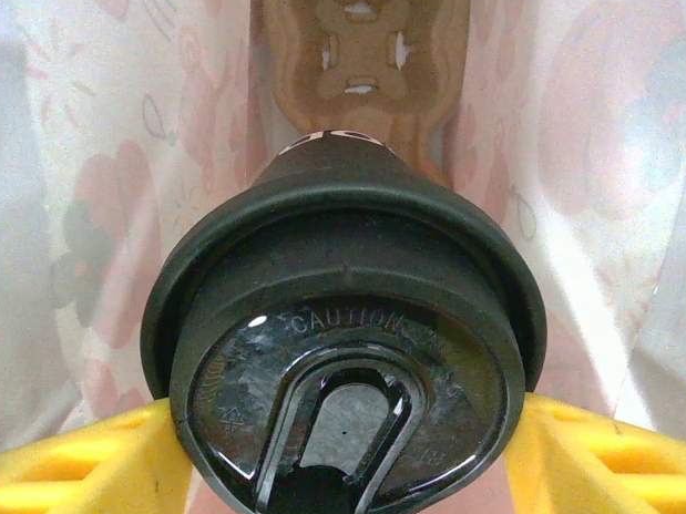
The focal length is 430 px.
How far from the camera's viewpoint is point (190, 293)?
0.281 feet

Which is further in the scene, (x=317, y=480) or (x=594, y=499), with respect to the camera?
(x=317, y=480)

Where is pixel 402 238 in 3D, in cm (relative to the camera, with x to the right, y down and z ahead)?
(1.1, -0.3, 7.7)

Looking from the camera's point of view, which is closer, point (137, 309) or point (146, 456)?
point (146, 456)

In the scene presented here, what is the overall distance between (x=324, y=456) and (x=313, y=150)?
75 mm

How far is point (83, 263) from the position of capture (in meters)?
0.101

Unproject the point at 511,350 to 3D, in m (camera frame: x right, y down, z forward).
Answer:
(0.030, 0.017, 0.077)

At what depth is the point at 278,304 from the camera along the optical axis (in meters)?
0.071

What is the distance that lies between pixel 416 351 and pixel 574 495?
0.032 metres

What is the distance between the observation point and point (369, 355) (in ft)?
0.246

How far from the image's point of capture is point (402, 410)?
0.081 metres

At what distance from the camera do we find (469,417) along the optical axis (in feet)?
0.278

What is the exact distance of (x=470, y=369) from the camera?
0.259 feet

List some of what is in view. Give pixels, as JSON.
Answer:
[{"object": "brown tray", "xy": [364, 48]}]

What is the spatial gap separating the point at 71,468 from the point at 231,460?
0.093 feet

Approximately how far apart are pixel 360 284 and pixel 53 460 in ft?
0.191

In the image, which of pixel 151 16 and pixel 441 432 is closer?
pixel 441 432

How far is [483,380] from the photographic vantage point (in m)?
0.080
